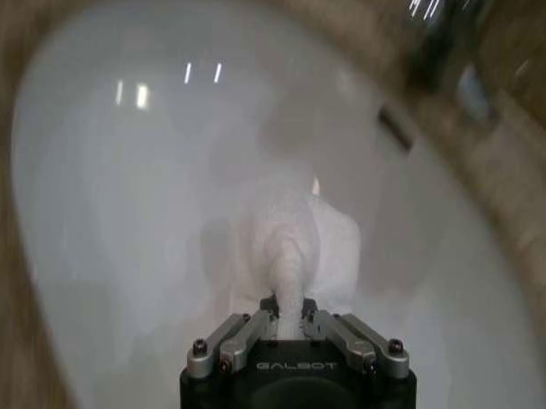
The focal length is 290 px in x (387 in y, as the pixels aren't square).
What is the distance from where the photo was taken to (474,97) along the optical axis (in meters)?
0.271

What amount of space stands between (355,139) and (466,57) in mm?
112

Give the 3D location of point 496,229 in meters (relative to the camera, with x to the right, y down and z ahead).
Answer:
(0.187, 0.016, 0.241)

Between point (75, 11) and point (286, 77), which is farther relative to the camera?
point (286, 77)

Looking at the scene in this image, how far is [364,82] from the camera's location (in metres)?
0.312

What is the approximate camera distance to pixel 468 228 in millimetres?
253

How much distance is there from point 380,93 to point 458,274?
155 millimetres

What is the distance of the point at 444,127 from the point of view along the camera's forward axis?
11.14 inches

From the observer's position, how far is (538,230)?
0.236 m

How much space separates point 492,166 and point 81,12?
0.363 meters

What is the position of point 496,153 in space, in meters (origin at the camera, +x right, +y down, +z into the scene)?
(0.210, -0.036, 0.271)

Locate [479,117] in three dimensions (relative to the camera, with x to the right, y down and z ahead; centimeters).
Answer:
(19.8, -6.3, 27.5)

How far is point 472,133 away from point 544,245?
0.306ft

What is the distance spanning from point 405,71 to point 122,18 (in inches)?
10.73

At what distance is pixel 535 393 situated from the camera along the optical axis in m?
0.205

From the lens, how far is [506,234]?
0.774 ft

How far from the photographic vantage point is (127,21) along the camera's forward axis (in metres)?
0.248

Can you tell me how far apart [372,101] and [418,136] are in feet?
0.179

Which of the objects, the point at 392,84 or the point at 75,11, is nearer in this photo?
the point at 75,11

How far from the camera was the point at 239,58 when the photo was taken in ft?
1.024
